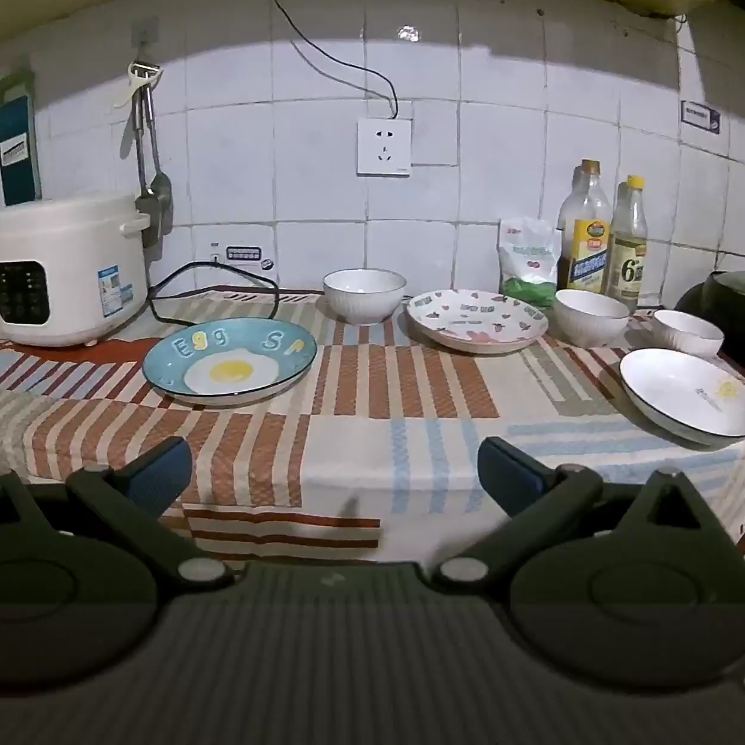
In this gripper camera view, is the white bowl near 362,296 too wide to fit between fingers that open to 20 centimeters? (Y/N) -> N
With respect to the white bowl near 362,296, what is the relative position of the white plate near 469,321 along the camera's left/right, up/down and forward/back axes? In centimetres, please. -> right: 16 centimeters, down: 3 centimeters and forward: 4 centimeters
